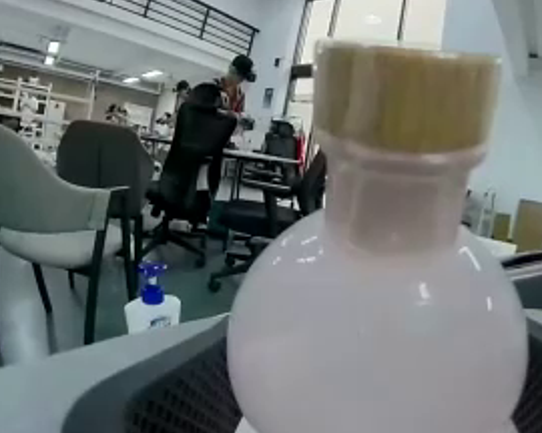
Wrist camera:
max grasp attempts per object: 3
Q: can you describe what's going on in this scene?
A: a pale, round-bodied bottle with a wood-look cap fills the foreground, with a white pump bottle on the left behind it. further back is a large indoor workspace with chairs and desks, and someone in a dark cap is standing near a desk. there's a railing up high and tall windows at the back.
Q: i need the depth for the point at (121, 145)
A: 1.31 metres.
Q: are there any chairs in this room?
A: yes, there are several chairs in the room.
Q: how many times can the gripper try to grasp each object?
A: it can try up to 3 times per object.
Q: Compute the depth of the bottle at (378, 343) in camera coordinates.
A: 0.05 metres.
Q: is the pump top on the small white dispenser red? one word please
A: no
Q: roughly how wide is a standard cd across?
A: about 12 centimeters
